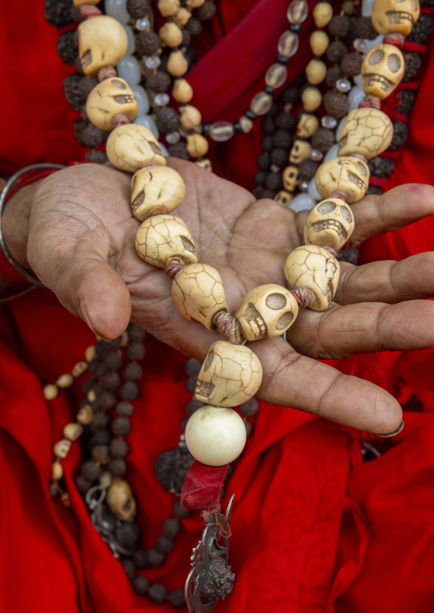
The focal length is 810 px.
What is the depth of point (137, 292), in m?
0.309
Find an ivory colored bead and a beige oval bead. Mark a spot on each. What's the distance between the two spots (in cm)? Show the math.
Ivory colored bead: pixel (199, 294), depth ≈ 28.7 cm
Beige oval bead: pixel (313, 273), depth ≈ 29.8 cm
Gap across the image ≈ 4.3 cm
Depth gap = 29.8 - 28.7 = 1.1 cm
Total distance = √(gap across the image² + depth gap²) = √(4.3² + 1.1²) = 4.4 cm
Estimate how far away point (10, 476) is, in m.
0.351
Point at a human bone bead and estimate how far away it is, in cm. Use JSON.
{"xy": [228, 375], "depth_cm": 27.4}
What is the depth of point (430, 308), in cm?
26.6
